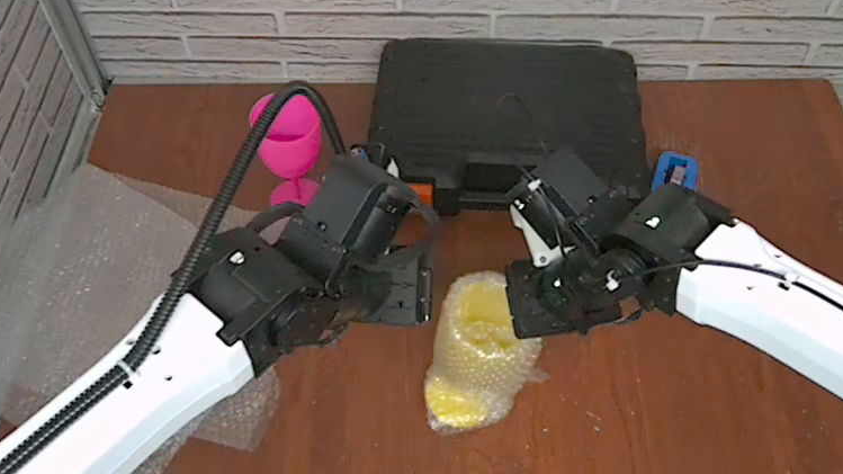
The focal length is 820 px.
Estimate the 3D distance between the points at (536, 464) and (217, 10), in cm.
74.5
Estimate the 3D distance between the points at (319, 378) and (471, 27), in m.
0.549
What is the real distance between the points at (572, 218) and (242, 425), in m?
0.484
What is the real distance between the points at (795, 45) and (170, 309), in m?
1.042
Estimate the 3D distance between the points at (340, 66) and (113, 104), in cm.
35.7
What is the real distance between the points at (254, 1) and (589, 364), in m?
0.670
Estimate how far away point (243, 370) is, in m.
0.493
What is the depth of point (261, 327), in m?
0.486
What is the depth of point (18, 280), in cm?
101.0
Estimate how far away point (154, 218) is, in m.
1.057
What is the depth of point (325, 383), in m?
0.933
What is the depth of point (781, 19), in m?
1.180
